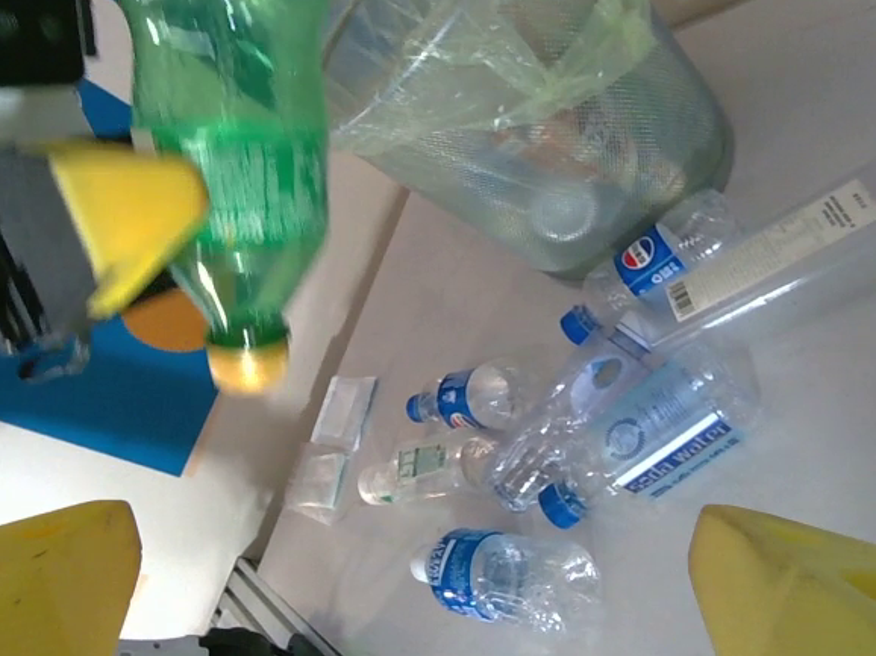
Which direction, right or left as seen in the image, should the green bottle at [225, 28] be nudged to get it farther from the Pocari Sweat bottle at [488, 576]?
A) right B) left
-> B
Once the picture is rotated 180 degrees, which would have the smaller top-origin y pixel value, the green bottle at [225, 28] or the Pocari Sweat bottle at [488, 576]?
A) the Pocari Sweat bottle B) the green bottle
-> A
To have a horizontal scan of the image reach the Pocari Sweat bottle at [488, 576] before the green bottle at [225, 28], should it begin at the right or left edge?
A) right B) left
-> A
